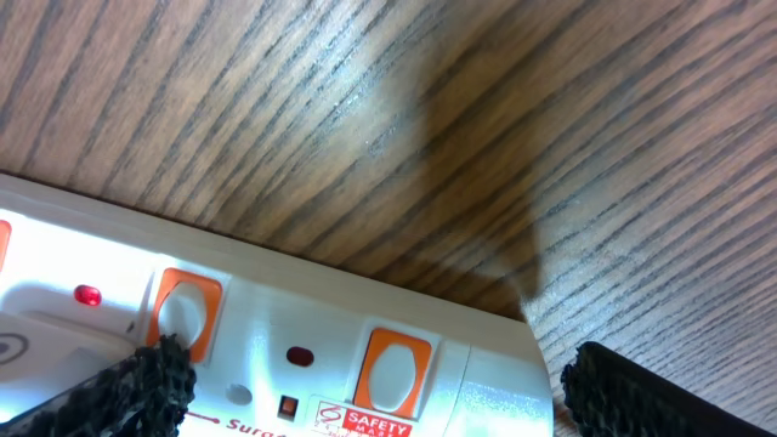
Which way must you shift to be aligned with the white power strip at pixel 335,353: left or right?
Should be left.

